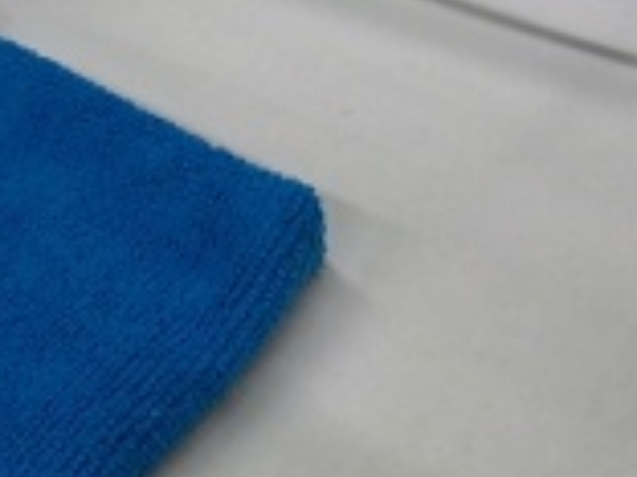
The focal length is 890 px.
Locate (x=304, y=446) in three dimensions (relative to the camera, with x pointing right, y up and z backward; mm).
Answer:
(-3, -36, -149)

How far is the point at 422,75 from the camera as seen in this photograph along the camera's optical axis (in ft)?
0.673

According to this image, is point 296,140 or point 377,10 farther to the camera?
point 377,10

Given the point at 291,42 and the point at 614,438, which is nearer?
the point at 614,438

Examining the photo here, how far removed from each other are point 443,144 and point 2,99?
0.328 ft

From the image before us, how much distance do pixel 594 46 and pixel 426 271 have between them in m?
0.069

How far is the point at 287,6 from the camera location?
0.230 m

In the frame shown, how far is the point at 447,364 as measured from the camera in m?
0.156

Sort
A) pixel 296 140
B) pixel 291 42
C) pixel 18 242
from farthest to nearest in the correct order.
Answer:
pixel 291 42
pixel 296 140
pixel 18 242

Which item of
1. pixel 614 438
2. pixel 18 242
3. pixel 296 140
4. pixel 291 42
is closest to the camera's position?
pixel 614 438

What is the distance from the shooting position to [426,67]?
0.207 meters

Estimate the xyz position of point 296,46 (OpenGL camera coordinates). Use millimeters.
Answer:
(-6, 45, -219)

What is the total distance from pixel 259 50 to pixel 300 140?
34 millimetres

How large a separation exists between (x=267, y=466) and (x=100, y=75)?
120mm

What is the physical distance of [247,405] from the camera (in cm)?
15.6

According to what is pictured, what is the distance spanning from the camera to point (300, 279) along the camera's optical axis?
16.6cm

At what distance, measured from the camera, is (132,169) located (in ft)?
0.600

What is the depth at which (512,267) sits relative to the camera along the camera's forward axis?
0.167 metres

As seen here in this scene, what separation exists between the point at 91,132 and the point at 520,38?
97mm

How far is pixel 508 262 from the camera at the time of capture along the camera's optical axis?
16.8 centimetres

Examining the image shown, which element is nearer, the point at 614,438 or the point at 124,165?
the point at 614,438

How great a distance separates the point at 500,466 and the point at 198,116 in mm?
109

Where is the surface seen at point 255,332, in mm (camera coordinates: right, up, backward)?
(-12, -17, -159)
